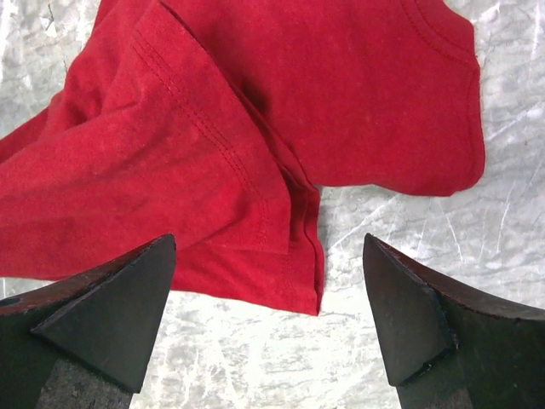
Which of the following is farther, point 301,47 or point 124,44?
point 124,44

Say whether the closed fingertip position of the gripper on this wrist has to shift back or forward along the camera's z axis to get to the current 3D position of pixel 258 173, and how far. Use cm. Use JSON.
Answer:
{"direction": "forward", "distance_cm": 4.0}

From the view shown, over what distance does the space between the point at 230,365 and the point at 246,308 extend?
5.9 cm

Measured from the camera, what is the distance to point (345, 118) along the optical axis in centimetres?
18.4

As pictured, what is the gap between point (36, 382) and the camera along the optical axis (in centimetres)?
6.7

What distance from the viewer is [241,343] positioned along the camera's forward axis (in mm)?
283

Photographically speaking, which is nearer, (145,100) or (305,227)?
(145,100)

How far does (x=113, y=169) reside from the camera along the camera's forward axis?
0.551 feet

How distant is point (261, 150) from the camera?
0.589 feet

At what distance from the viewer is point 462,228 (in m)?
0.227

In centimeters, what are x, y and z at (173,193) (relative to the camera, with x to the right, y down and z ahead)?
(-6.4, -0.5, 20.1)

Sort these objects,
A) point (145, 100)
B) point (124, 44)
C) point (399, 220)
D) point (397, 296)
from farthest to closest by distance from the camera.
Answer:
point (399, 220)
point (124, 44)
point (145, 100)
point (397, 296)

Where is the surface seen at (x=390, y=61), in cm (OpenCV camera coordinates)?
(6.2, -7.8, 18.5)

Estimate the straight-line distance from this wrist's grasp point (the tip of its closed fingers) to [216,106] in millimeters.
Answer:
68

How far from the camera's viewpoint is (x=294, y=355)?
0.275 metres

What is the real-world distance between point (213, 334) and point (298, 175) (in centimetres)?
16.8

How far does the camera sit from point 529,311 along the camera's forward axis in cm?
6.9

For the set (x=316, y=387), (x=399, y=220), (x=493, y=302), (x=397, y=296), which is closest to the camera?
(x=493, y=302)

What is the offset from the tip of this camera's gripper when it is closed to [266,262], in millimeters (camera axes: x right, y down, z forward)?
(-5, 26, 98)

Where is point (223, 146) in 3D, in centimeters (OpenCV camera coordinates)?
(-2.9, -3.0, 17.5)

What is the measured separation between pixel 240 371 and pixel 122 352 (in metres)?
0.215

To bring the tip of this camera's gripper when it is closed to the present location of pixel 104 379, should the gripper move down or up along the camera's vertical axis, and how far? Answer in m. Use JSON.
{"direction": "down", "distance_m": 0.030}

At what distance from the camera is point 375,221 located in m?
0.238

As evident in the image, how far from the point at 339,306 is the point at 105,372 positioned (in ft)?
0.638

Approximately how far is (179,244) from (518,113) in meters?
0.236

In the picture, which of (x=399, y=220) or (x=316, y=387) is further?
(x=316, y=387)
